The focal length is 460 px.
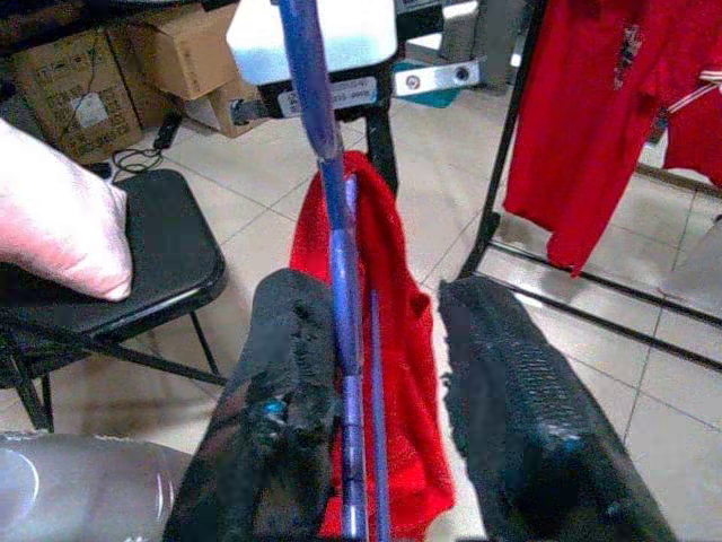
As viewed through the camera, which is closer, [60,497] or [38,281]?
[60,497]

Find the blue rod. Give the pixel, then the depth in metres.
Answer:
(352, 395), 0.089 metres

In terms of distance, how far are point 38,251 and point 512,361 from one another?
756 mm

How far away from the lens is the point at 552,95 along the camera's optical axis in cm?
92.0

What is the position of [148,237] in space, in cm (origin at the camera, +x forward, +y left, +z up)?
(83.7, 39.5, 5.4)

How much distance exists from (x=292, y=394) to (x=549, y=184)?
1.050m

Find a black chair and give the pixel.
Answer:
(172, 243)

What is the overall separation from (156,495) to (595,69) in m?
0.924

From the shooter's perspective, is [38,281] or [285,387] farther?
[38,281]

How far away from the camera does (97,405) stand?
981mm

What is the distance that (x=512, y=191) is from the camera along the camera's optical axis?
1073 mm

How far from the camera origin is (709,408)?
918 mm

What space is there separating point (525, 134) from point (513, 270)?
0.371 metres

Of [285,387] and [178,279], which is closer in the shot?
[285,387]

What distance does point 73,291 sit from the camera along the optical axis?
0.747 meters

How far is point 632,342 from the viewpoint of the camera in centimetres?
102.9

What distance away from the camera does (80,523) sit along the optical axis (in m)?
0.282

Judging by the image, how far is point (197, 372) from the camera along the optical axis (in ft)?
2.670

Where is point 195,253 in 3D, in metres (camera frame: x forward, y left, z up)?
(0.810, 0.297, 0.024)
